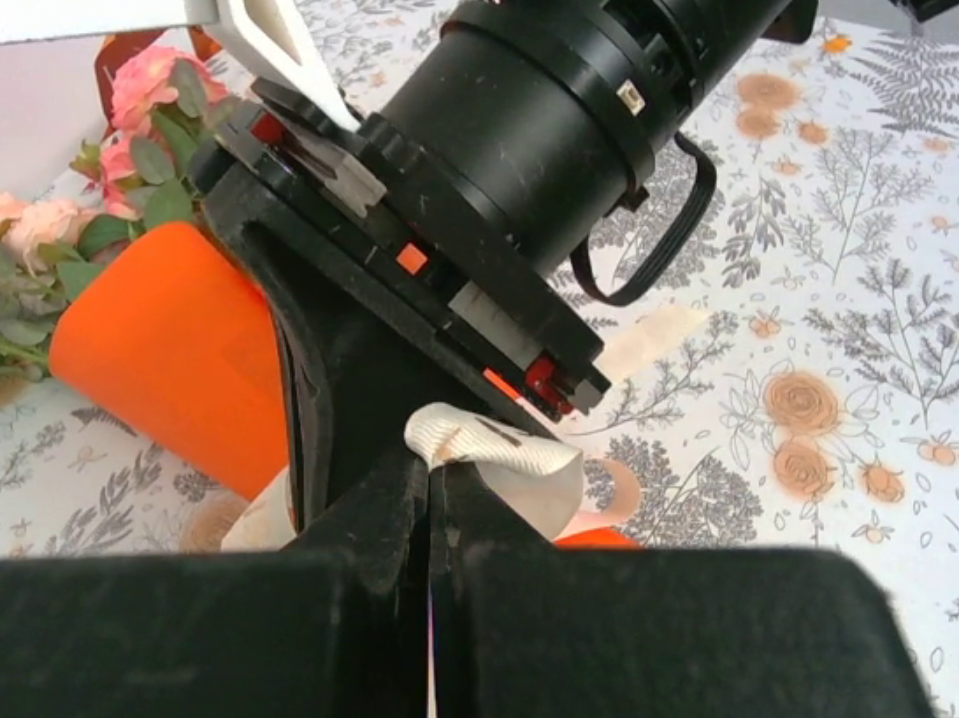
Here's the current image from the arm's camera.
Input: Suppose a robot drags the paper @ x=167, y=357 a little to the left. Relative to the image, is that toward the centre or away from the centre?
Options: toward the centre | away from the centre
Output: away from the centre
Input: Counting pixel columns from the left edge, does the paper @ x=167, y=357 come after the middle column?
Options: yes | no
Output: no
